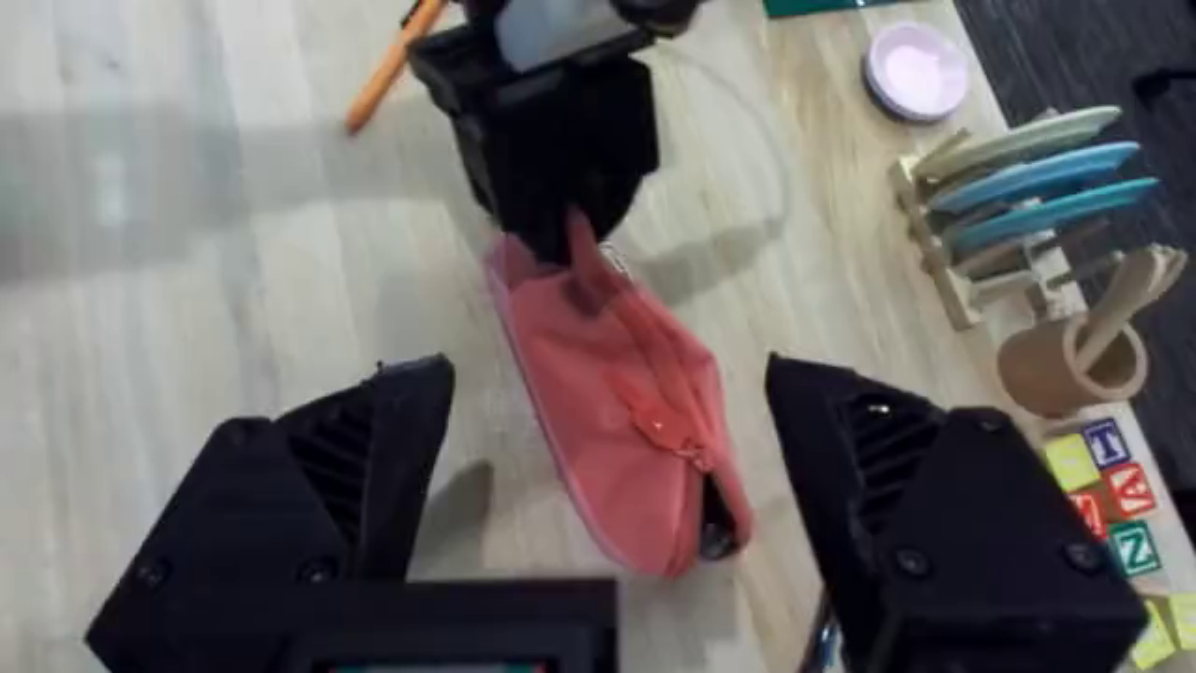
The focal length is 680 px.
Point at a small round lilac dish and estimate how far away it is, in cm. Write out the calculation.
Pixel: (916, 66)
Edge pixels: (869, 49), (962, 95)
Size in pixels = √((962 - 869)² + (95 - 49)²) = 104 px
Real size ≈ 7.8 cm
Depth = focal length · real size / size in pixels = 680 · 7.8 / 104 = 51.0 cm
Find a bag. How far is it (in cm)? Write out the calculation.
Pixel: (621, 372)
Edge pixels: (568, 234), (692, 563)
Size in pixels = √((692 - 568)² + (563 - 234)²) = 352 px
Real size ≈ 17.7 cm
Depth = focal length · real size / size in pixels = 680 · 17.7 / 352 = 34.2 cm
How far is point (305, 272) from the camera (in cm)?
40.6
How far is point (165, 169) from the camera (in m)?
0.41
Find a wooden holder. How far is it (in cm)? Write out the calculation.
Pixel: (1053, 389)
Edge pixels: (1060, 320), (1085, 406)
Size in pixels = √((1085 - 1060)² + (406 - 320)²) = 90 px
Real size ≈ 5.5 cm
Depth = focal length · real size / size in pixels = 680 · 5.5 / 90 = 41.6 cm
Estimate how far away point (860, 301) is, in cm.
46.5
